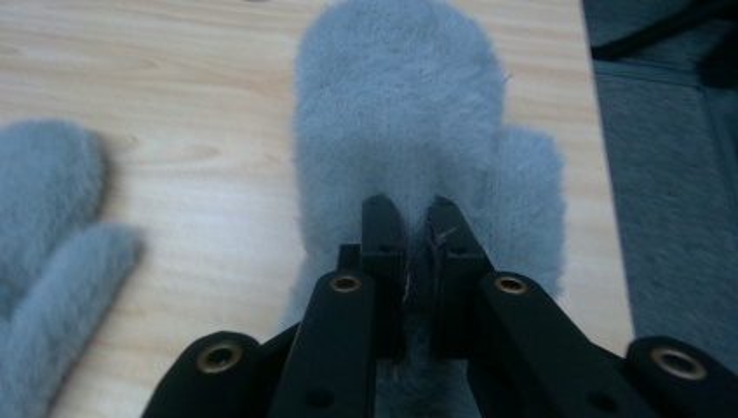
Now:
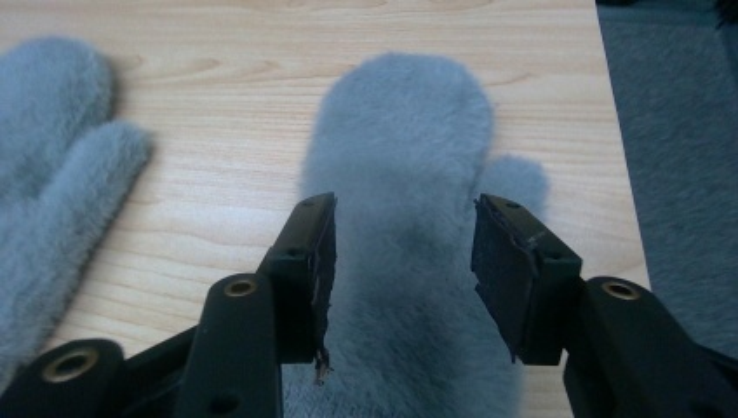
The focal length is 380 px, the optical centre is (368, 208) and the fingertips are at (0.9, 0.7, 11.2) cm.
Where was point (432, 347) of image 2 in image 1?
out of view
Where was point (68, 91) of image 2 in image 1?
[56, 187]
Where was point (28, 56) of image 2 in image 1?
[15, 146]
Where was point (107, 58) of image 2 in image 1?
[100, 139]
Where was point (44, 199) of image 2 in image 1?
[17, 319]
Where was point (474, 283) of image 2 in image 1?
out of view
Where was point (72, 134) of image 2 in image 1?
[55, 236]
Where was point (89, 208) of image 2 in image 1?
[67, 331]
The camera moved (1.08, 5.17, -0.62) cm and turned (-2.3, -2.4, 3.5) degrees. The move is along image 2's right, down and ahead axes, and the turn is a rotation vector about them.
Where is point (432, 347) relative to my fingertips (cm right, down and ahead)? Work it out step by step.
Match in image 1: out of view, so can't triangulate
Estimated depth: about 14.7 cm
Right of the camera = (x - centre x) * depth / focal length = (432 - 368) * 14.7 / 380 = 2.5 cm
Down from the camera = (y - centre y) * depth / focal length = (347 - 208) * 14.7 / 380 = 5.4 cm
From the fingertips = (right, down, depth) - fingertips = (2.5, 5.4, 14.7) - (0.9, 0.7, 11.2) = (1.6, 4.7, 3.5) cm
Is that point where the fingertips would close? no
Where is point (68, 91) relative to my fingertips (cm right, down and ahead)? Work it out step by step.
Match in image 1: (56, 187)
Lens distortion: small
Corrected for the turn = (56, 187) rotated by (2.3, 2.4, -3.5) degrees = (80, 191)
Shift in y = 191 - 91 = 100 px
Pixels from centre = 191 - 208 = -17 px
Depth = (focal length * move down - pixels from centre * move ahead) / shift = (380 * 5.17 - (-17) * (-0.62)) / 100 = (1964.6 - 10.54) / 100 = 1954.06 / 100 = 19.5 cm
Right of the camera: about -15.6 cm
Down from the camera: about -6.1 cm
From the fingertips = (right, down, depth) - fingertips = (-15.6, -6.1, 19.5) - (0.9, 0.7, 11.2) = (-16.5, -6.8, 8.3) cm
Is that point where the fingertips would close? no
